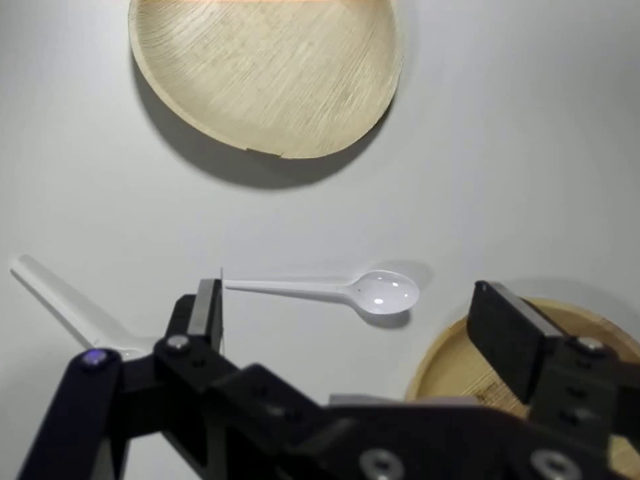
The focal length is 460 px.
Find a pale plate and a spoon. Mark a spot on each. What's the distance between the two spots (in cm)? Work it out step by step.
Pale plate: pixel (267, 80), depth: about 42.2 cm
Spoon: pixel (327, 290), depth: about 39.5 cm
Gap across the image: about 19.8 cm
Depth gap = 42.2 - 39.5 = 2.7 cm
Distance = sqrt(gap across the image^2 + depth gap^2) = sqrt(19.8^2 + 2.7^2) = 20.0 cm
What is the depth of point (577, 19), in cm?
48.2
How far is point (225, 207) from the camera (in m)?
0.398
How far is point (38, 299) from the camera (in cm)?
36.6
